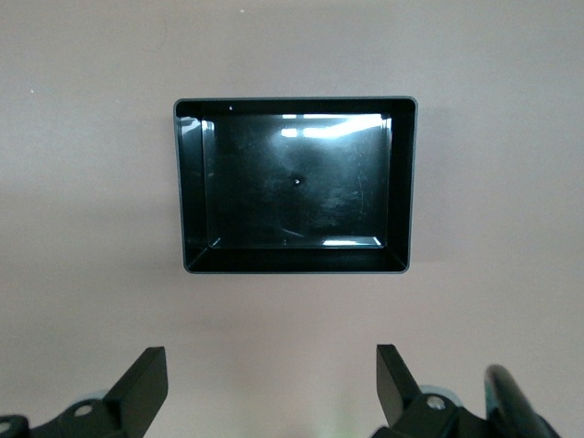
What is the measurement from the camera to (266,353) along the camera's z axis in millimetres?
639

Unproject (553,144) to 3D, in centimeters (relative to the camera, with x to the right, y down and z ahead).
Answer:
(40.7, -11.6, 54.7)

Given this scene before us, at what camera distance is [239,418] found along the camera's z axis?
2.188 feet

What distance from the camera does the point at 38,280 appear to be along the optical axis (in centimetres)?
63.1

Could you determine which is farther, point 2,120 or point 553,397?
point 553,397

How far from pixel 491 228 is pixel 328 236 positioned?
0.27 metres

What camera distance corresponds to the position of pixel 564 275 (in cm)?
58.7

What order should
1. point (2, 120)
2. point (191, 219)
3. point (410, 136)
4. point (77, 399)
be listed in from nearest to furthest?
1. point (410, 136)
2. point (191, 219)
3. point (2, 120)
4. point (77, 399)

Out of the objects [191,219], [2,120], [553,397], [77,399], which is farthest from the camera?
[77,399]

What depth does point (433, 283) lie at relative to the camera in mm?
599

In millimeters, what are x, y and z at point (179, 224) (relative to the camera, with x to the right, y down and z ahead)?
(-189, 9, 600)

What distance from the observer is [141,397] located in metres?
0.12

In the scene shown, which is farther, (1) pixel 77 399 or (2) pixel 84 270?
(1) pixel 77 399

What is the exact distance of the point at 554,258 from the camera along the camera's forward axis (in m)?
0.58

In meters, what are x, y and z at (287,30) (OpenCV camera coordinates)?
(-0.006, -0.283, 0.534)

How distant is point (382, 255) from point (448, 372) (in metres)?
0.26

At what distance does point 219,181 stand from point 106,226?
213 mm

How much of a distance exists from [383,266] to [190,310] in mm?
344

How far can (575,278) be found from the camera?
23.09 inches

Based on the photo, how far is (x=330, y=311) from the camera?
0.62m

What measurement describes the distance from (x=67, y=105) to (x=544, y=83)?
74.2 centimetres

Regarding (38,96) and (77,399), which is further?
(77,399)

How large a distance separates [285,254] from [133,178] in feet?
0.92
